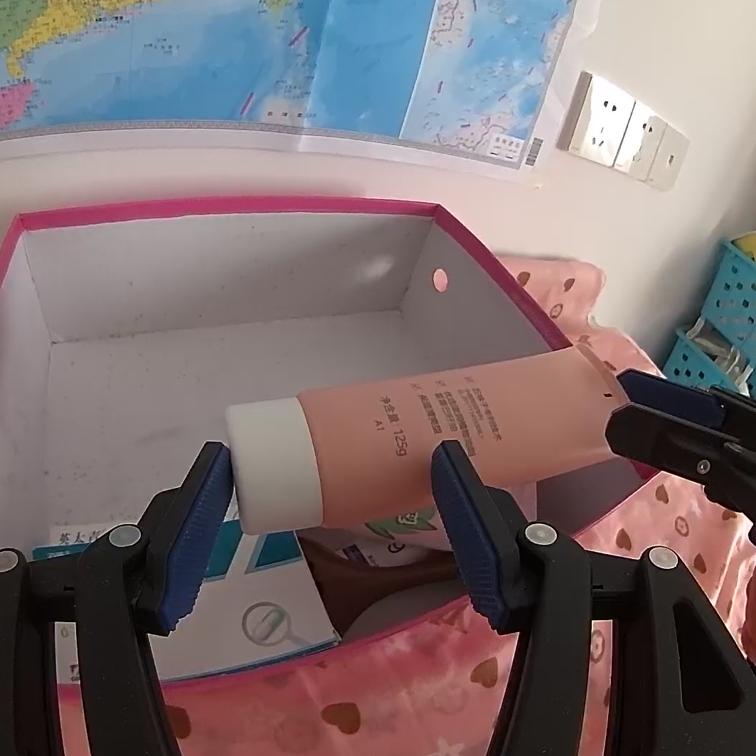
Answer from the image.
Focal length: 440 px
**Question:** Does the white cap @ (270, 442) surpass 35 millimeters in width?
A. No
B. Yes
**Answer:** A. No

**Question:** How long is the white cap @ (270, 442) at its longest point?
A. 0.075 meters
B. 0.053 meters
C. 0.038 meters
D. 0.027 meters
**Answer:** C. 0.038 meters

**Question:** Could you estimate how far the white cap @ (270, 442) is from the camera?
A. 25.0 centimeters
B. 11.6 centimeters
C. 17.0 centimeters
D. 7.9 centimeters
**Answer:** B. 11.6 centimeters

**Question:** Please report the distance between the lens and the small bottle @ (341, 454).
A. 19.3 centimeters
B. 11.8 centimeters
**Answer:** B. 11.8 centimeters

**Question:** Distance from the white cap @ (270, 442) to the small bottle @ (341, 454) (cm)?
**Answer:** 2.0 centimeters

